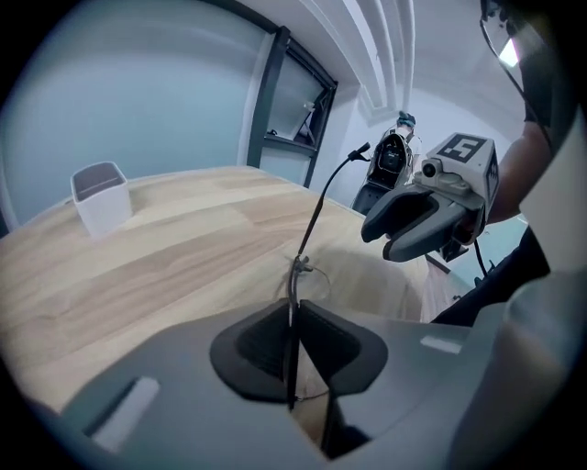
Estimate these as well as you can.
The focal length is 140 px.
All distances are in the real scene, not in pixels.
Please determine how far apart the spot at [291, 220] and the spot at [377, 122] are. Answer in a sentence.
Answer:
The segment joining the spot at [291, 220] and the spot at [377, 122] has a length of 284.4 cm.
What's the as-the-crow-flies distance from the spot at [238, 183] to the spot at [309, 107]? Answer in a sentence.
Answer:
The distance of the spot at [238, 183] from the spot at [309, 107] is about 175.4 cm.
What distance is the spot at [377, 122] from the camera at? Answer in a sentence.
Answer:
In camera coordinates, the spot at [377, 122] has a depth of 180.3 cm.
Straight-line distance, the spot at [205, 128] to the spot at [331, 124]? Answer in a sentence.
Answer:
The segment joining the spot at [205, 128] and the spot at [331, 124] has a length of 143.2 cm.
